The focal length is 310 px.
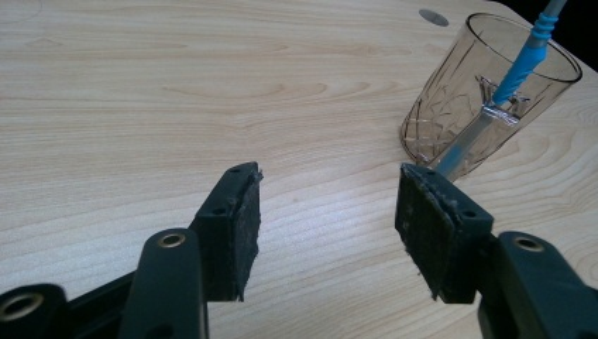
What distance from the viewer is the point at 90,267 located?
0.149 metres

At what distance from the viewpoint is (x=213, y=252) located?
0.073 metres

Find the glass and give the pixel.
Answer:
(485, 92)

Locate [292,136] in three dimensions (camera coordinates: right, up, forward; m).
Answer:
(-0.005, 0.026, 0.237)

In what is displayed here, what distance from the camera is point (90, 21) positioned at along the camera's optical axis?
0.859 ft

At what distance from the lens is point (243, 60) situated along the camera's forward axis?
0.922 feet

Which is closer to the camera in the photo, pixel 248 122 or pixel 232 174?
pixel 232 174

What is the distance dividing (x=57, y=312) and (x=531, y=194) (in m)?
0.325

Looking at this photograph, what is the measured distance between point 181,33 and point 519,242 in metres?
0.304

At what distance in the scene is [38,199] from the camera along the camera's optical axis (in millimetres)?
162

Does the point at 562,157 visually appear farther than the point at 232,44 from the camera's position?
Yes

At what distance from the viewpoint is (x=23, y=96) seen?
19.9 cm

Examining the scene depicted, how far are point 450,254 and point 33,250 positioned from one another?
18.2 centimetres

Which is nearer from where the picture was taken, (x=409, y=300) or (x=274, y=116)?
(x=409, y=300)

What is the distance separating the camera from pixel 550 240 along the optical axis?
237 millimetres

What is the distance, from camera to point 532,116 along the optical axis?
193 mm

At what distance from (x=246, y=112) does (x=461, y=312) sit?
0.656 ft

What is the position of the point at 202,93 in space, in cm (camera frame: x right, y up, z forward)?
(-7.6, 6.0, 24.1)
